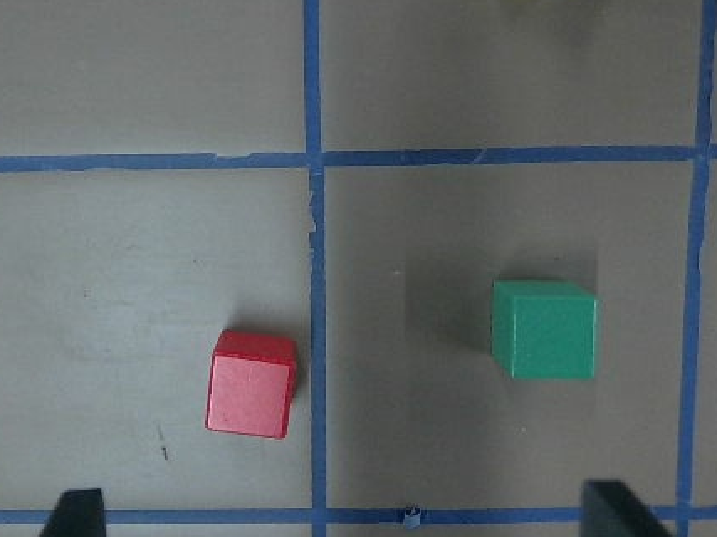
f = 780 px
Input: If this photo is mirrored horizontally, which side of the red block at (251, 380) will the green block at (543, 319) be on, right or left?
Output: left
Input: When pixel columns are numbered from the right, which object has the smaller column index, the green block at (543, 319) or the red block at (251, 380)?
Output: the green block
